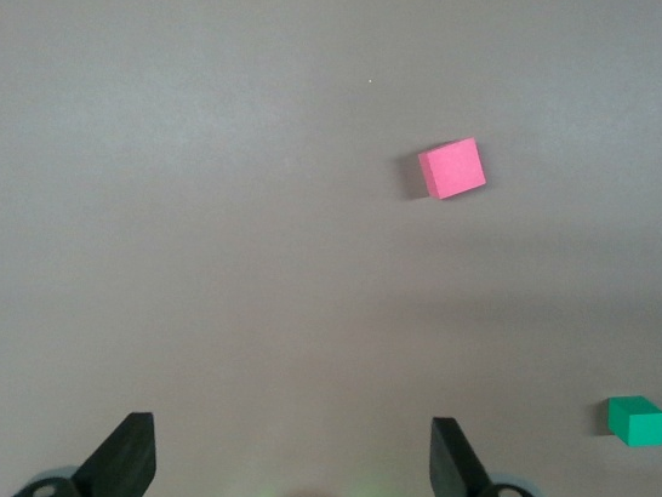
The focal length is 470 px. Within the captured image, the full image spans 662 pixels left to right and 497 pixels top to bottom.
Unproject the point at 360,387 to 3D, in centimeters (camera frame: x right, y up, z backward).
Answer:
(4.4, -20.6, -68.9)

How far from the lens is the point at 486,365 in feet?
2.238

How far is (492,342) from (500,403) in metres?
0.097

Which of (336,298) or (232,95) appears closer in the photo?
(232,95)

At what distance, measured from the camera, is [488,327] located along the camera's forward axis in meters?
0.673

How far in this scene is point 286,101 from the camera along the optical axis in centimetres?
62.2

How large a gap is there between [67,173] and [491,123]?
0.577 meters

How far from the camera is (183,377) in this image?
0.688 m

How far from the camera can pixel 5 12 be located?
1.986 ft

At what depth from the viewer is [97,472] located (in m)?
0.112

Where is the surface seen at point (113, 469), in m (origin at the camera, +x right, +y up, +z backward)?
(-0.056, -0.057, -0.118)

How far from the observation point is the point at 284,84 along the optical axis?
61.9 cm

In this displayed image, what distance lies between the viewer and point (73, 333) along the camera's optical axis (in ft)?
2.224

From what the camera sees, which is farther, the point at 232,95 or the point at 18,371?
the point at 18,371

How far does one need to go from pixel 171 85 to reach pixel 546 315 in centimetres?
60.5

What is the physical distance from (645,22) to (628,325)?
402 mm

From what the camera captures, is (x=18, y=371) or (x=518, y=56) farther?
(x=18, y=371)

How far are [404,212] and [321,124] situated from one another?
162 mm

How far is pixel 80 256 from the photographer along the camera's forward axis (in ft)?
2.161

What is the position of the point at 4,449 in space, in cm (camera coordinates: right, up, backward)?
(-51.3, -31.5, -71.0)
